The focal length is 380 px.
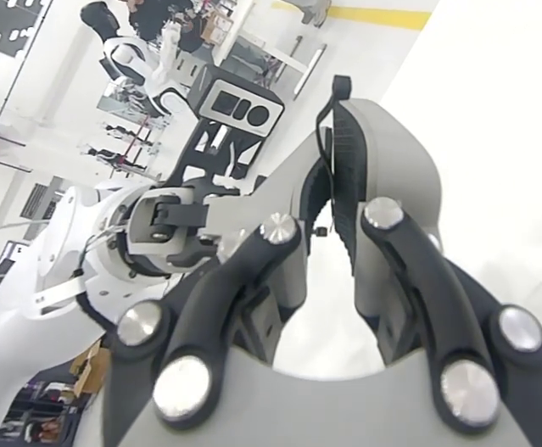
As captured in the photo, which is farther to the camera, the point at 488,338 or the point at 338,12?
the point at 338,12

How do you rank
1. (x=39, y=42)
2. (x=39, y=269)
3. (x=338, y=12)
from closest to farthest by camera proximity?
1. (x=39, y=269)
2. (x=338, y=12)
3. (x=39, y=42)

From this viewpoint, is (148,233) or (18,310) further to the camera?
(18,310)

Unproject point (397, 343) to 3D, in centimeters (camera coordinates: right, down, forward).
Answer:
(2.7, 2.4, 8.5)

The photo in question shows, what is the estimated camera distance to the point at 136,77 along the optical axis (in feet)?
9.281

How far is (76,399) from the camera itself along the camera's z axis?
522.8 centimetres

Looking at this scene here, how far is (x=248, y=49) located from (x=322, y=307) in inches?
118.39

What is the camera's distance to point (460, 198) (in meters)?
0.346

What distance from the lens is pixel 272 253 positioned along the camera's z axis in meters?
0.087

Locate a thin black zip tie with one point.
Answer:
(335, 86)

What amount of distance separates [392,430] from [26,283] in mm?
388

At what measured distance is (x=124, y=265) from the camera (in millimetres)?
297

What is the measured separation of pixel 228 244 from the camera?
0.092m

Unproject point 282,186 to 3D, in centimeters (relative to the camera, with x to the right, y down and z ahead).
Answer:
(0.3, -1.1, 10.5)

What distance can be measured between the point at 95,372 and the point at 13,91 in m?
3.991

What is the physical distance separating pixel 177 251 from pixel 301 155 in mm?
132

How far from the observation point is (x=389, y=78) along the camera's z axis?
166.7 cm

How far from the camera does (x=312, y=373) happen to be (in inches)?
18.76
